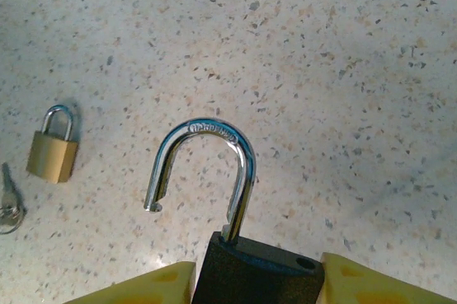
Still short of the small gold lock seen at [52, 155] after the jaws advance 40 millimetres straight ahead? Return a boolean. true
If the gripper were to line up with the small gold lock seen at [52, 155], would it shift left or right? To line up with the small gold lock seen at [52, 155], the gripper must shift left.
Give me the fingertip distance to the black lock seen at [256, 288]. Distance from the fingertips to the black lock seen at [256, 288]: 11 millimetres.
